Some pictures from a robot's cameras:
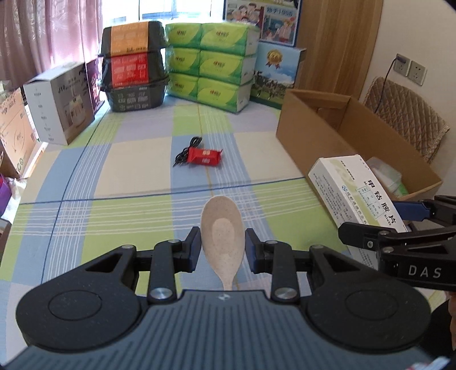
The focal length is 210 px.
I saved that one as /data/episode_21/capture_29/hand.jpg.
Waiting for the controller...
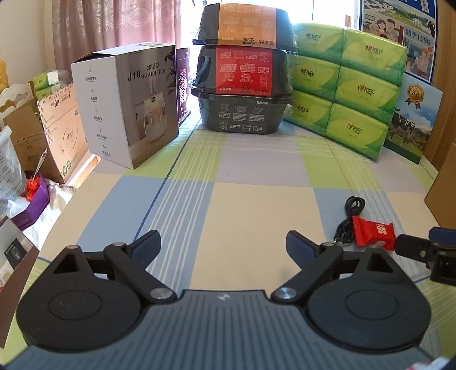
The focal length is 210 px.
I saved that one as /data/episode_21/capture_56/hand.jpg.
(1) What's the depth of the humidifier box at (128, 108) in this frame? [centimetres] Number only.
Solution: 26.2
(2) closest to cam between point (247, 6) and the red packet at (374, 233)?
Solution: red packet at (374, 233)
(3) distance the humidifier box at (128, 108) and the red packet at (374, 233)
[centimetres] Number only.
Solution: 35.2
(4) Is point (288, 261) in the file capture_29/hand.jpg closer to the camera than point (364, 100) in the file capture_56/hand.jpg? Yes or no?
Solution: yes
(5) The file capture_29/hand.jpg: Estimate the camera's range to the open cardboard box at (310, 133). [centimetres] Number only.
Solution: 35.9
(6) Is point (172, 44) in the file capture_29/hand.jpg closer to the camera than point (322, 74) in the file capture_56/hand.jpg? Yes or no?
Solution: no
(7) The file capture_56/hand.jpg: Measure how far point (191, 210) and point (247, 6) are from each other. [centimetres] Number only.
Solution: 35.0
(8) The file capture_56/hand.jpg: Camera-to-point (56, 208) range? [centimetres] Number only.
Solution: 59.0
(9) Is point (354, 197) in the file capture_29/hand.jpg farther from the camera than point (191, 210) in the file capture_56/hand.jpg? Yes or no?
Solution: no
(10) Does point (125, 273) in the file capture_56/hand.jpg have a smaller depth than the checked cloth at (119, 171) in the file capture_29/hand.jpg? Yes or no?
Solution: yes
